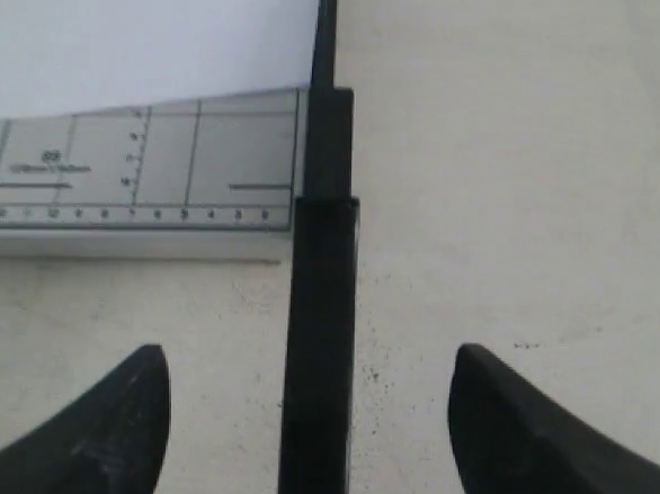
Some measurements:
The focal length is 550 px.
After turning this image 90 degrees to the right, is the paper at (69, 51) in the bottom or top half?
Top.
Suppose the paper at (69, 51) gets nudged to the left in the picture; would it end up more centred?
No.
